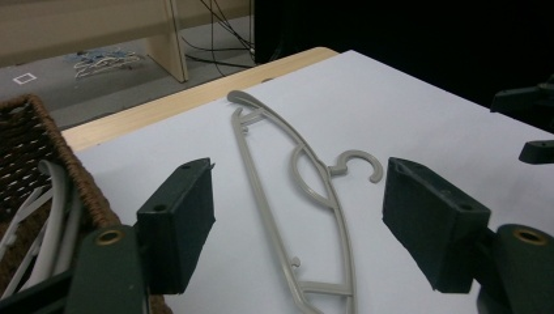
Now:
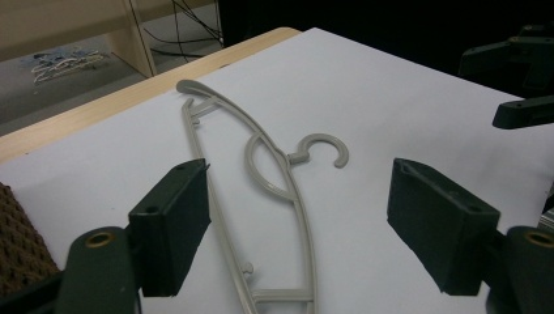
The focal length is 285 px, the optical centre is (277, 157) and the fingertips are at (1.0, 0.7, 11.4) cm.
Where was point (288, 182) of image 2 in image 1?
[328, 191]
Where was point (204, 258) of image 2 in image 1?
[254, 251]
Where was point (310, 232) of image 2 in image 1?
[349, 236]
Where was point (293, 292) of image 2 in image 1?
[334, 286]
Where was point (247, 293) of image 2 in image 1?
[296, 283]
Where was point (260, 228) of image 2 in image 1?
[304, 229]
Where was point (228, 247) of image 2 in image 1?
[278, 243]
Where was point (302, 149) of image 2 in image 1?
[341, 163]
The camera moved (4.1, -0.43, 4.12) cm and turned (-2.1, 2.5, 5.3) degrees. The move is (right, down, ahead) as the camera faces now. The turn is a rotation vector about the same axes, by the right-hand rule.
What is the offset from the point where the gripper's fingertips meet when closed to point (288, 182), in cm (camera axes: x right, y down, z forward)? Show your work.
In image 1: (328, 191)
Lens distortion: small
Without the rotation = (328, 191) rotated by (2.1, -2.5, -5.3) degrees = (318, 176)
Shift in x = 318 - 288 = 30 px
Pixels from centre = 318 - 277 = 41 px
Depth = (focal length * move right - pixels from centre * move ahead) / shift = (285 * 4.1 - 41 * 4.12) / 30 = (1168.5 - 168.92) / 30 = 999.58 / 30 = 33.3 cm
Right of the camera = (x - centre x) * depth / focal length = (288 - 277) * 33.3 / 285 = 1.3 cm
Down from the camera = (y - centre y) * depth / focal length = (182 - 157) * 33.3 / 285 = 2.9 cm
Offset = (right, down, depth) - fingertips = (1.3, 2.9, 33.3) - (1.0, 0.7, 11.4) = (0.3, 2.2, 21.9) cm
Between the fingers? no
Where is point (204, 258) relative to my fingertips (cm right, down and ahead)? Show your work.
In image 1: (254, 251)
Lens distortion: small
Without the rotation = (254, 251) rotated by (2.1, -2.5, -5.3) degrees = (250, 242)
Shift in x = 250 - 204 = 46 px
Pixels from centre = 250 - 277 = -27 px
Depth = (focal length * move right - pixels from centre * move ahead) / shift = (285 * 4.1 - (-27) * 4.12) / 46 = (1168.5 - (-111.24)) / 46 = 1279.74 / 46 = 27.8 cm
Right of the camera = (x - centre x) * depth / focal length = (204 - 277) * 27.8 / 285 = -7.1 cm
Down from the camera = (y - centre y) * depth / focal length = (258 - 157) * 27.8 / 285 = 9.9 cm
Offset = (right, down, depth) - fingertips = (-7.1, 9.9, 27.8) - (1.0, 0.7, 11.4) = (-8.1, 9.2, 16.4) cm
Between the fingers? no
